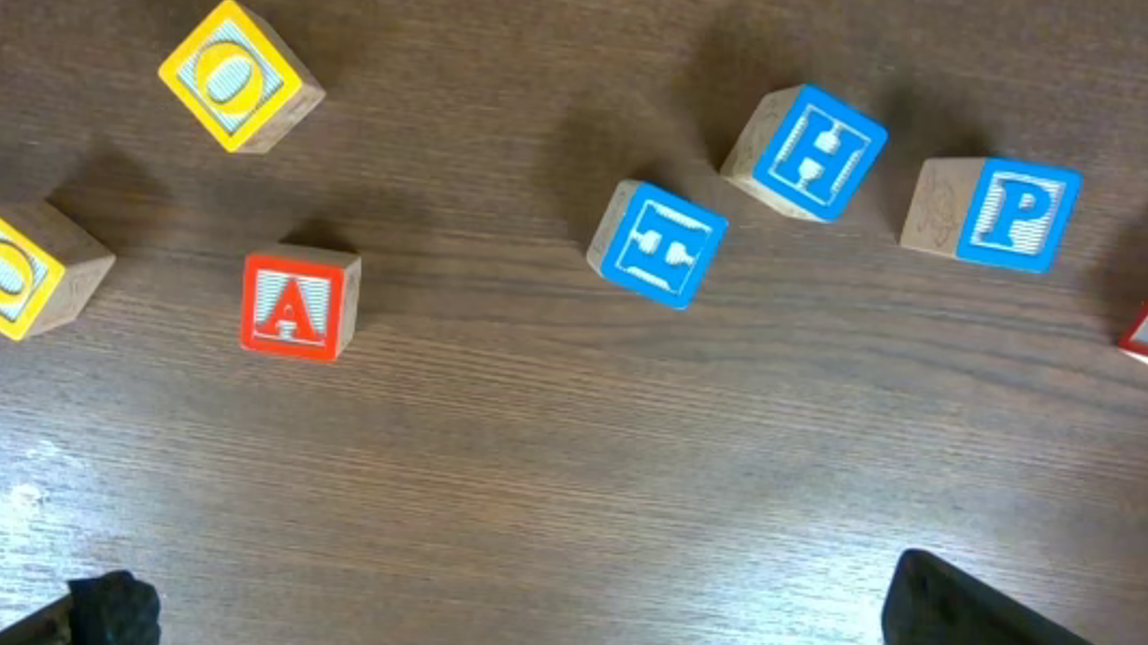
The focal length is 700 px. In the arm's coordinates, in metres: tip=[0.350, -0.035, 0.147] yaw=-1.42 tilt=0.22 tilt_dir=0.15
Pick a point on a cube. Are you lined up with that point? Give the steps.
Cube: pixel (658, 237)
Where the gripper would land: (497, 349)
Offset right in the image: about 0.048 m
Offset up in the image: about 0.041 m
Image right, in the arm's axes = (cos(yaw), sin(yaw)) = (cos(-1.42), sin(-1.42)) = (0.150, -0.989)
Image up, in the arm's axes = (-sin(yaw), cos(yaw)) = (0.989, 0.150)
Move = offset right * image right + offset up * image up = 0.048 * (0.150, -0.989) + 0.041 * (0.989, 0.150) = (0.048, -0.041) m
New position = tip + move = (0.350, -0.035) + (0.048, -0.041) = (0.398, -0.076) m
Distance to move = sqrt(0.048^2 + (-0.041)^2) = 0.063 m
Lined up (within 0.02 m)? 0.063 >= 0.02, so no
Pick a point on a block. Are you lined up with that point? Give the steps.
Block: pixel (233, 72)
Where the gripper would land: (497, 349)
Offset right in the image: about -0.075 m
Offset up in the image: about 0.087 m
Image right, in the arm's axes = (cos(yaw), sin(yaw)) = (cos(-1.42), sin(-1.42)) = (0.150, -0.989)
Image up, in the arm's axes = (-sin(yaw), cos(yaw)) = (0.989, 0.150)
Move = offset right * image right + offset up * image up = -0.075 * (0.150, -0.989) + 0.087 * (0.989, 0.150) = (0.075, 0.087) m
New position = tip + move = (0.350, -0.035) + (0.075, 0.087) = (0.425, 0.052) m
Distance to move = sqrt(0.075^2 + 0.087^2) = 0.115 m
Lined up (within 0.02 m)? 0.115 >= 0.02, so no
